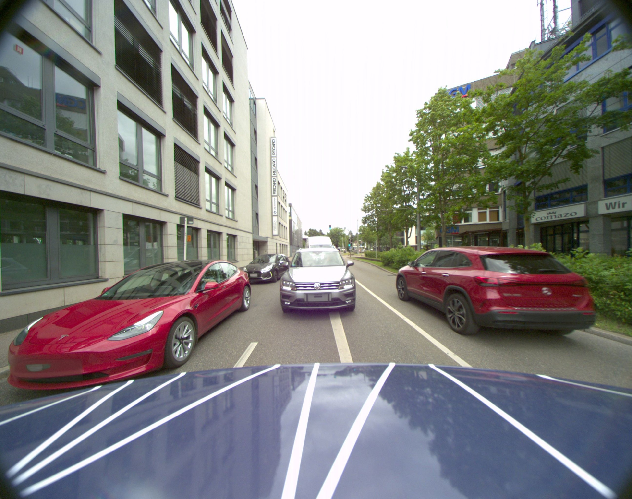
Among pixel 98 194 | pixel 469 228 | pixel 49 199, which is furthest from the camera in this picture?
pixel 469 228

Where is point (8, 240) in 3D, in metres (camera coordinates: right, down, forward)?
(-6.31, -0.18, 4.61)

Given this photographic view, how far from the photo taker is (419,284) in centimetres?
541

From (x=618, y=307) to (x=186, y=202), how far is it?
512 inches

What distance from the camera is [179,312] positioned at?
3293mm

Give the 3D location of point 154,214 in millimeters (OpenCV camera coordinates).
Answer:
(-6095, -1299, 8454)

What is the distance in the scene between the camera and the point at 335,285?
16.4 feet

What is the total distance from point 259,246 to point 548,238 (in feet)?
93.4

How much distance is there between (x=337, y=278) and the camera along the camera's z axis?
5.32 m

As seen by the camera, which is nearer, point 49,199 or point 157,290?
point 157,290

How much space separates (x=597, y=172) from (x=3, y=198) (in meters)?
23.0

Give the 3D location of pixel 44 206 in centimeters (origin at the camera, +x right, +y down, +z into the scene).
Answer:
(-627, -99, 519)

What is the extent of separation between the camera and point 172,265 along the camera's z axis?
941 centimetres

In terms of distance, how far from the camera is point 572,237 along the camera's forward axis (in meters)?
15.7

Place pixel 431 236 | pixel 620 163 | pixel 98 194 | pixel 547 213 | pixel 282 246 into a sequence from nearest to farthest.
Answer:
pixel 98 194 < pixel 620 163 < pixel 547 213 < pixel 282 246 < pixel 431 236

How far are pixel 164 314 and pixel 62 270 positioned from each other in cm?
488

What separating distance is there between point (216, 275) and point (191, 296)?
0.64 metres

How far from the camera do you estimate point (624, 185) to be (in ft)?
36.5

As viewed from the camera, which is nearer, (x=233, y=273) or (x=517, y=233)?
(x=233, y=273)

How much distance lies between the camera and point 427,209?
78.2ft

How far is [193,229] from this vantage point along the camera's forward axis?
36.4ft

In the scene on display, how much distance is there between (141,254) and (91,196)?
256 cm
